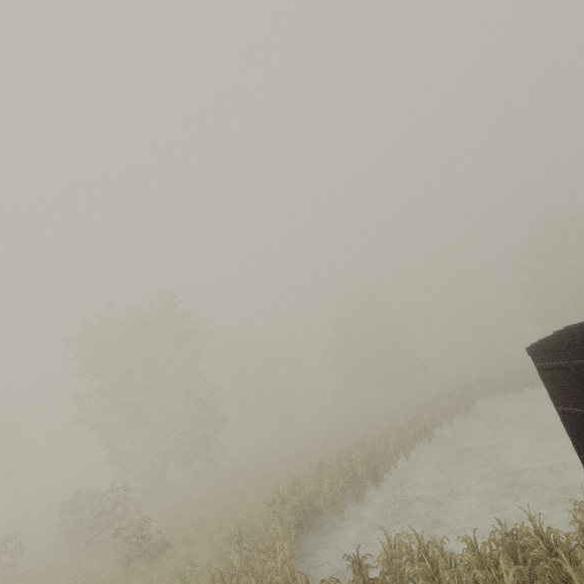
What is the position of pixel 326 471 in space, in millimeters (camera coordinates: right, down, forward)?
(1795, 9467, 17066)

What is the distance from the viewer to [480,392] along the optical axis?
33.0m

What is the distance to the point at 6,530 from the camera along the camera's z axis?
2859cm

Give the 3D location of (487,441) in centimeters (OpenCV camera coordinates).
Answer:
(1223, 944, 2055)

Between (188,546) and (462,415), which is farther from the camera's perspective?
(462,415)

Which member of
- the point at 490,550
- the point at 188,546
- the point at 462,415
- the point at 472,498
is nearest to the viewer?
the point at 490,550

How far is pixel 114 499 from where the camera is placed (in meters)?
19.3

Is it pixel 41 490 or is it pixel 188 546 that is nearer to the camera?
pixel 188 546

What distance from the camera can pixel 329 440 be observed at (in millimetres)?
30177

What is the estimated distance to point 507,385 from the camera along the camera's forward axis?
32.4 meters

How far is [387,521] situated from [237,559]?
6353 mm

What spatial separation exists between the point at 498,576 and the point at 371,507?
10153mm

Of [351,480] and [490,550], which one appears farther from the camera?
[351,480]

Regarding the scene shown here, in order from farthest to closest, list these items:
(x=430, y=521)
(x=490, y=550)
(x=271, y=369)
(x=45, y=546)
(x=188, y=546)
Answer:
(x=271, y=369), (x=45, y=546), (x=188, y=546), (x=430, y=521), (x=490, y=550)

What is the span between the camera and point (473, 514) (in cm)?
1252

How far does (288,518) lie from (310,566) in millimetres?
1597

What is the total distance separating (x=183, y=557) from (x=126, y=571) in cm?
268

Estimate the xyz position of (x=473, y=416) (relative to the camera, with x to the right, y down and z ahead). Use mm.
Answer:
(15263, 10569, 27581)
